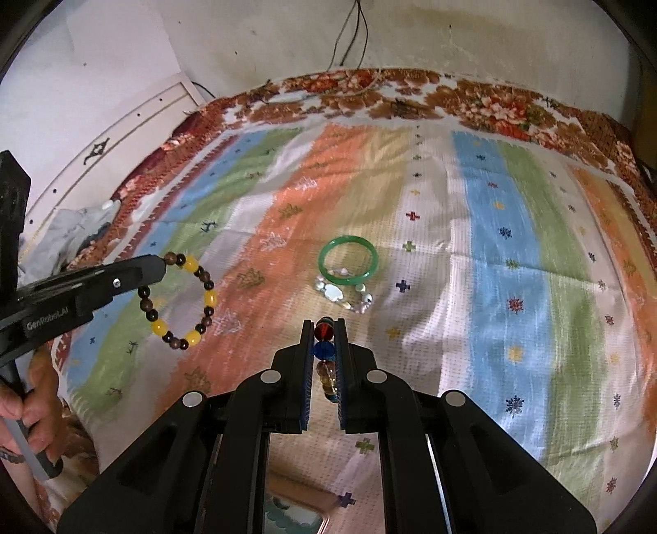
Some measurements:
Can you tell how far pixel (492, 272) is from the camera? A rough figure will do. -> About 26 centimetres.
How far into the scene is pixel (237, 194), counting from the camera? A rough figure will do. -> That's 46 centimetres.
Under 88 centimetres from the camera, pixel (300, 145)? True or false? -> True.
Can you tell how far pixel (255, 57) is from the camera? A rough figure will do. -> About 76 centimetres.
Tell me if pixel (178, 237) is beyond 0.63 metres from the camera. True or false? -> False.
